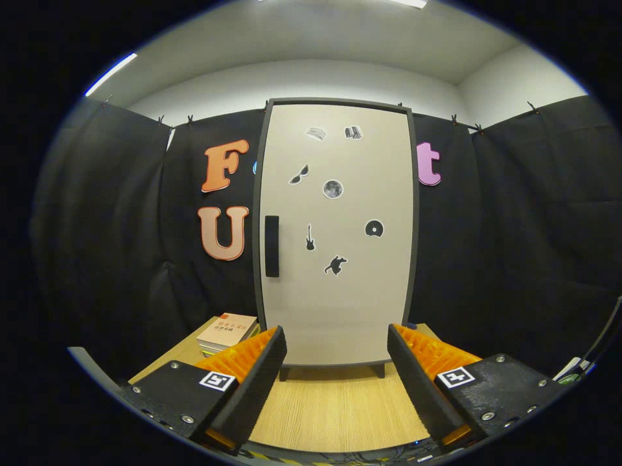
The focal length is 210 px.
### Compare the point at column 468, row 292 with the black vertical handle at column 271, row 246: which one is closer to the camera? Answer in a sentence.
The black vertical handle at column 271, row 246 sits closer.

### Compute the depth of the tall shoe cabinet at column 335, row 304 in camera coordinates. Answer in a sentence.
I'd estimate 459 mm.

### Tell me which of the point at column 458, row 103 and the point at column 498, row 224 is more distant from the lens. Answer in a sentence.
The point at column 458, row 103 is further away.

